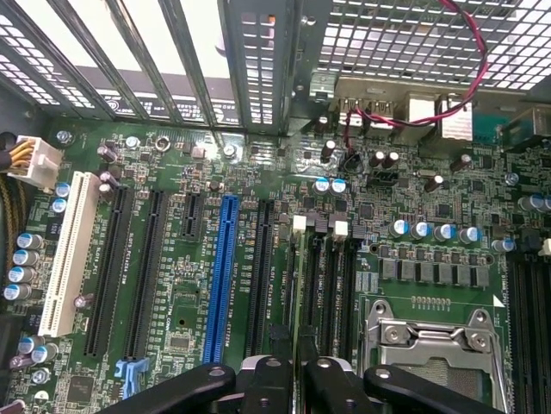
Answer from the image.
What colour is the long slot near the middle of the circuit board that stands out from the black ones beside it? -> Blue
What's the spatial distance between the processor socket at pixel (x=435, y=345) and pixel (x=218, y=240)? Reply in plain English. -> Close to 12.8 centimeters.
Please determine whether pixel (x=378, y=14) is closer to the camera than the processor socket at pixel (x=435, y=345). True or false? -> true
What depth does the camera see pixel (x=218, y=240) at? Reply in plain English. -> Approximately 18.9 centimeters.
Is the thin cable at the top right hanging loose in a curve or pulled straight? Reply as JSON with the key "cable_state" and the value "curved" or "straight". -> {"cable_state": "curved"}
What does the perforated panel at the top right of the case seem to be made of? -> It seems to be made of metal.
